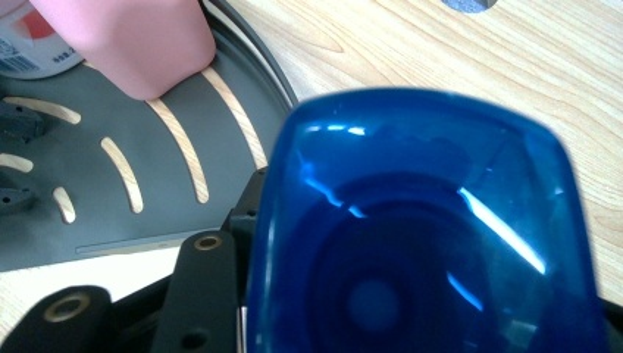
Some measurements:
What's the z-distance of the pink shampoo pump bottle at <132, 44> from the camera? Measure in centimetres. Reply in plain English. The camera is 15.8 centimeters from the pink shampoo pump bottle at <132, 44>.
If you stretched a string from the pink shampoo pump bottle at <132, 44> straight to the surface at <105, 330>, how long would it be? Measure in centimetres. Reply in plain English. That's roughly 14.8 centimeters.
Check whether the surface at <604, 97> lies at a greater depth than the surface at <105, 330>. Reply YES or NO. YES.
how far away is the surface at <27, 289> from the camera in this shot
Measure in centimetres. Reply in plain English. Somewhere near 18.4 centimeters.
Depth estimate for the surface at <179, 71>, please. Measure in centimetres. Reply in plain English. About 19.8 centimeters.
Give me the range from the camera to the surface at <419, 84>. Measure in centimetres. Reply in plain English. I'd say 21.7 centimeters.
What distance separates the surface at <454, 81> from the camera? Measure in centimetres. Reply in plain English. Somewhere near 21.8 centimeters.
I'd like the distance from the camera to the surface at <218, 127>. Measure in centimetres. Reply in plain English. It's roughly 20.7 centimeters from the lens.
